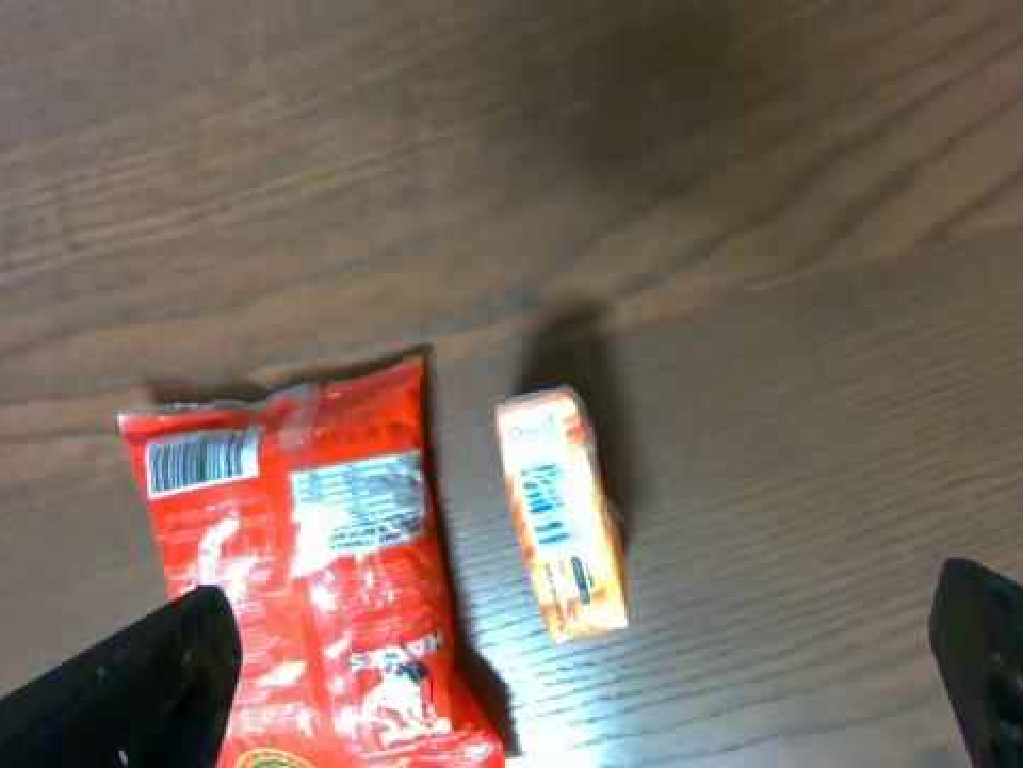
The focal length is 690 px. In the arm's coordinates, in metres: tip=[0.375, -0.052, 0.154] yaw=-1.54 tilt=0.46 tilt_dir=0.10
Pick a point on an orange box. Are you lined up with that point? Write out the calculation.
Orange box: at (557, 498)
Going straight down, the gripper lands at: (581, 509)
Error right in the picture ≈ -0.007 m
Error up in the picture ≈ 0.003 m
Picture right, in the arm's axes = (cos(yaw), sin(yaw)) = (cos(-1.54), sin(-1.54)) = (0.031, -1.000)
Picture up, in the arm's axes = (-sin(yaw), cos(yaw)) = (1.000, 0.031)
Move = error right × picture right + error up × picture up = -0.007 × (0.031, -1.000) + 0.003 × (1.000, 0.031) = (0.003, 0.007) m
Goal = tip + move = (0.375, -0.052) + (0.003, 0.007) = (0.378, -0.045) m
Length of the move = √(0.003² + 0.007²) = 0.008 m
Lined up (within 0.02 m)? 0.008 < 0.02, so yes
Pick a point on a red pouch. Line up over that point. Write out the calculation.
Red pouch: at (282, 478)
Going straight down, the gripper lands at: (581, 509)
Error right in the picture ≈ -0.101 m
Error up in the picture ≈ 0.006 m
Picture right, in the arm's axes = (cos(yaw), sin(yaw)) = (cos(-1.54), sin(-1.54)) = (0.031, -1.000)
Picture up, in the arm's axes = (-sin(yaw), cos(yaw)) = (1.000, 0.031)
Move = error right × picture right + error up × picture up = -0.101 × (0.031, -1.000) + 0.006 × (1.000, 0.031) = (0.003, 0.101) m
Goal = tip + move = (0.375, -0.052) + (0.003, 0.101) = (0.378, 0.049) m
Length of the move = √(0.003² + 0.101²) = 0.101 m
Lined up before the move (within 0.02 m)? 0.101 ≥ 0.02, so no
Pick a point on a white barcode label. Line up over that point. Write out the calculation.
White barcode label: at (197, 459)
Going straight down, the gripper lands at: (581, 509)
Error right in the picture ≈ -0.132 m
Error up in the picture ≈ 0.012 m
Picture right, in the arm's axes = (cos(yaw), sin(yaw)) = (cos(-1.54), sin(-1.54)) = (0.031, -1.000)
Picture up, in the arm's axes = (-sin(yaw), cos(yaw)) = (1.000, 0.031)
Move = error right × picture right + error up × picture up = -0.132 × (0.031, -1.000) + 0.012 × (1.000, 0.031) = (0.008, 0.132) m
Goal = tip + move = (0.375, -0.052) + (0.008, 0.132) = (0.383, 0.080) m
Length of the move = √(0.008² + 0.132²) = 0.132 m
Lined up before the move (within 0.02 m)? 0.132 ≥ 0.02, so no
